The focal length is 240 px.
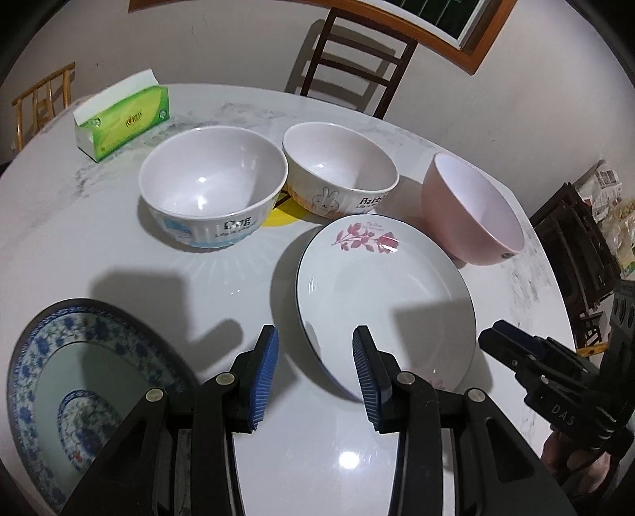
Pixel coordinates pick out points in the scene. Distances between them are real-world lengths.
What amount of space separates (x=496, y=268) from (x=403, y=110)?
3.192ft

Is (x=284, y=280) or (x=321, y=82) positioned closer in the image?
(x=284, y=280)

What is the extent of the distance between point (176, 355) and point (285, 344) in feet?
0.253

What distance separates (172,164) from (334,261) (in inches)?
6.47

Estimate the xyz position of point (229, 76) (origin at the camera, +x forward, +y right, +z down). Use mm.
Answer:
(729, -362, -806)

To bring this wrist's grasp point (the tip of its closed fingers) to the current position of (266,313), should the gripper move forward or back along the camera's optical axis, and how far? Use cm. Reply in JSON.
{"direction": "forward", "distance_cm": 4.6}

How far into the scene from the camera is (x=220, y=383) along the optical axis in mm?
73

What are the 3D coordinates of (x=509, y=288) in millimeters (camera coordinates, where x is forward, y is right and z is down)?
(290, 298, 29)

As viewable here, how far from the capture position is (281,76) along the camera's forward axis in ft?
2.526

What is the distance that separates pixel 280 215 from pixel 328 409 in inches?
6.85

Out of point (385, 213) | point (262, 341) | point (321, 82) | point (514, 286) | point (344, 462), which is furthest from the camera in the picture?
point (321, 82)

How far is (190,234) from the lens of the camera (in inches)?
5.65

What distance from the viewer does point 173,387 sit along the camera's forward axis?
11.1 cm

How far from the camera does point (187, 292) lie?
0.542 feet

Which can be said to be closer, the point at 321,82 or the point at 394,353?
the point at 394,353

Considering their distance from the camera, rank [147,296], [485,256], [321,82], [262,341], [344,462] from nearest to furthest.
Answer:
[262,341] < [344,462] < [147,296] < [485,256] < [321,82]

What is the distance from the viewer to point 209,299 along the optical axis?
6.61 inches

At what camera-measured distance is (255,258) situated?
197mm

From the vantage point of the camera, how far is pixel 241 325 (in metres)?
0.166

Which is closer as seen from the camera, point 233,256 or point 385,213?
point 233,256

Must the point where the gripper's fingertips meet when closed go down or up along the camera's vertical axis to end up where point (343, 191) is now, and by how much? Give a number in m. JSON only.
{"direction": "up", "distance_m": 0.095}

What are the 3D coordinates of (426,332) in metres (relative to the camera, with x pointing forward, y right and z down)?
(0.207, 0.103, 0.058)

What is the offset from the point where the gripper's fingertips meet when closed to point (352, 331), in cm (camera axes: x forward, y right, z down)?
(5.6, 2.9, 1.4)

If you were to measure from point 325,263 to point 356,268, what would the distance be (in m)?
0.035

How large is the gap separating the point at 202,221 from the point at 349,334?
133 mm

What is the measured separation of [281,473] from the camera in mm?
119

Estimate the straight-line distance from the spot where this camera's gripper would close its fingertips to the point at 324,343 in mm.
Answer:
39
